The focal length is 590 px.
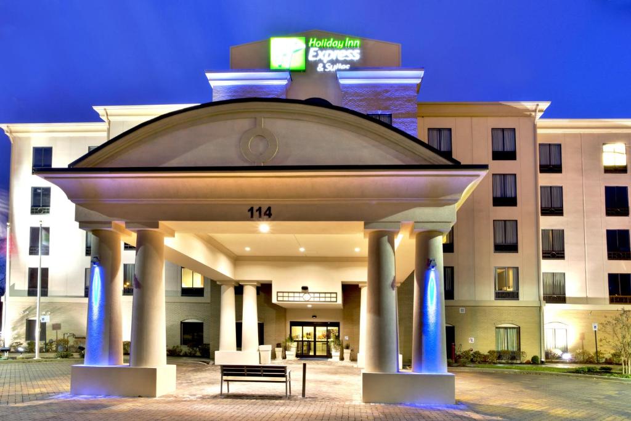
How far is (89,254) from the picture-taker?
138ft

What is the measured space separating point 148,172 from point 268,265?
49.2ft

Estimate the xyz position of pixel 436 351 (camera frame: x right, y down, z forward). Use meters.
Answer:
(3.45, 4.02, 16.78)

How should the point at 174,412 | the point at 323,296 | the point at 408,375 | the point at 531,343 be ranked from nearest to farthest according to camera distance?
1. the point at 174,412
2. the point at 408,375
3. the point at 323,296
4. the point at 531,343

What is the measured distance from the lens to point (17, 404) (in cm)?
1531

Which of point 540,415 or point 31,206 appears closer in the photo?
point 540,415

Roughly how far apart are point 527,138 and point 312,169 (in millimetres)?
26455

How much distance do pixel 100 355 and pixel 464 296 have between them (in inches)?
1034

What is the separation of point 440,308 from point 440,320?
0.33m

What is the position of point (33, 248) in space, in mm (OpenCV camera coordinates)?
(-20262, 2746, 42375)

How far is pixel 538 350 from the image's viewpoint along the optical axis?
122ft

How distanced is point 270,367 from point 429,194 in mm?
6916

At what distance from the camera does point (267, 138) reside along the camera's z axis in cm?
1733

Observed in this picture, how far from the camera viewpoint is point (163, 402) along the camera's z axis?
15648 mm

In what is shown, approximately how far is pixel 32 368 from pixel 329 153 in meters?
19.3

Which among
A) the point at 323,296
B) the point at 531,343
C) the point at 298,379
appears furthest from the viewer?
the point at 531,343

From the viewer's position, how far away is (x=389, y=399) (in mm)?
16125

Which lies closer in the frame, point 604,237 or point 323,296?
point 323,296

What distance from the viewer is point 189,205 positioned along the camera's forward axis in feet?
57.9

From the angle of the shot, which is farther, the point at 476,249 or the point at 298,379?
the point at 476,249

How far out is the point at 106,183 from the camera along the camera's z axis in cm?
1728

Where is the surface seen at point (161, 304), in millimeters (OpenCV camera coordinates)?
(-4754, 2884, 18156)

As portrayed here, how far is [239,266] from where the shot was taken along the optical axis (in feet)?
103
